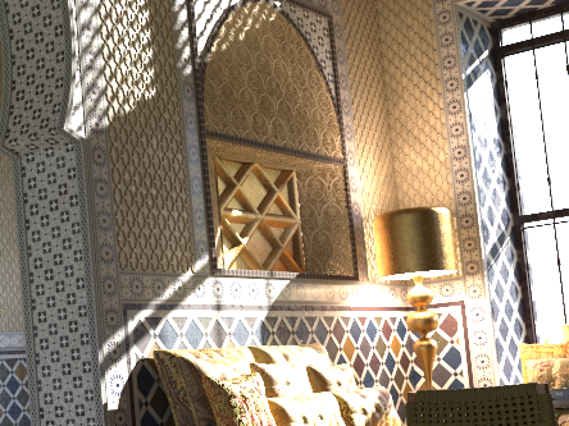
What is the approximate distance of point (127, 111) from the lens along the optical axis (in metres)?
8.52

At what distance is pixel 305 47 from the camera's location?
1101 centimetres

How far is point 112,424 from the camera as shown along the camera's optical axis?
306 inches

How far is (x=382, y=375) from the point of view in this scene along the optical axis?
37.2 feet

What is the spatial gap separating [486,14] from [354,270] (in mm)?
3336

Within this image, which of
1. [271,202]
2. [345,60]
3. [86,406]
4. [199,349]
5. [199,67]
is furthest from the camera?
[345,60]

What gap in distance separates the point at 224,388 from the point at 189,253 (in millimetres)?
1414

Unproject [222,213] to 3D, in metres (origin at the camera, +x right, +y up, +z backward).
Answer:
(-0.54, 0.00, -9.83)

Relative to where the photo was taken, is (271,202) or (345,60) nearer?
(271,202)

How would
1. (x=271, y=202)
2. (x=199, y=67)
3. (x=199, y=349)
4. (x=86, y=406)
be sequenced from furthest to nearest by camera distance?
1. (x=271, y=202)
2. (x=199, y=67)
3. (x=199, y=349)
4. (x=86, y=406)

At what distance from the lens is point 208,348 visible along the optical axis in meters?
8.92

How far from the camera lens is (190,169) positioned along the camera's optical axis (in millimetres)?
9087

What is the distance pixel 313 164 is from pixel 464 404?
20.8 ft

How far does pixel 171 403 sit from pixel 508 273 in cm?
516

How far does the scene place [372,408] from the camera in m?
9.35

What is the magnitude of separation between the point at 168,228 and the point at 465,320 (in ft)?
13.6

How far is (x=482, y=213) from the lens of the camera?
11.9 m

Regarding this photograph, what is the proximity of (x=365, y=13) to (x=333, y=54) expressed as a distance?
3.41 feet

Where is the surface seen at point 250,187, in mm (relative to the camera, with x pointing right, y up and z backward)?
(-313, 231, -10391)

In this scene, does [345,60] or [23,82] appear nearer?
[23,82]

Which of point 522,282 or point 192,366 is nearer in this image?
point 192,366

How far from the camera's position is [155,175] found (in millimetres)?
8674

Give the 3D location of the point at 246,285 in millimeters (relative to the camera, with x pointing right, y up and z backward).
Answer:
(-317, -611, -9514)
